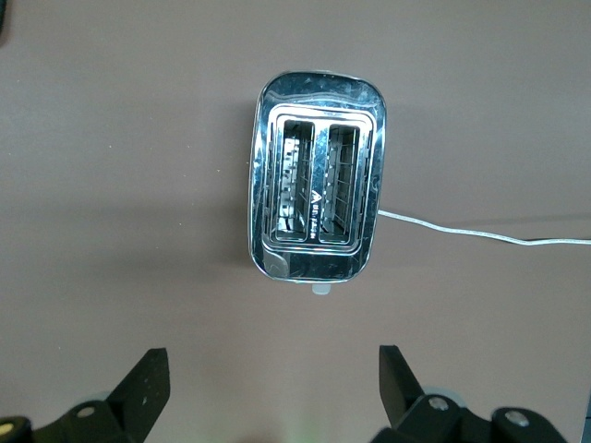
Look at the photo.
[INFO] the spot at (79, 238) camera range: 58 cm.
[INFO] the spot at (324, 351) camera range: 65 cm.
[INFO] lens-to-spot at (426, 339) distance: 66 cm.
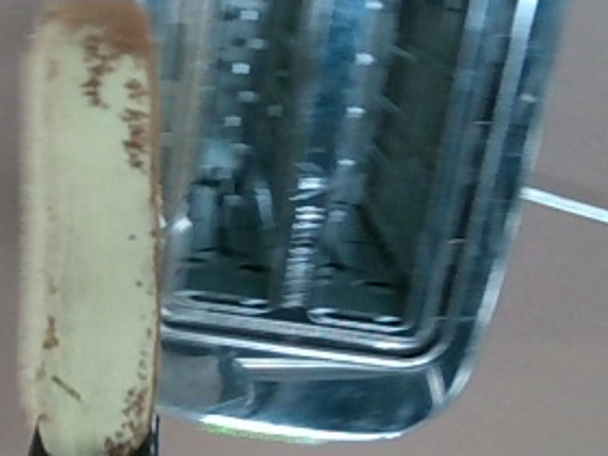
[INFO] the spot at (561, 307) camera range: 54 cm.
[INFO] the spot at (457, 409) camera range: 56 cm.
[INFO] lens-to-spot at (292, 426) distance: 34 cm.
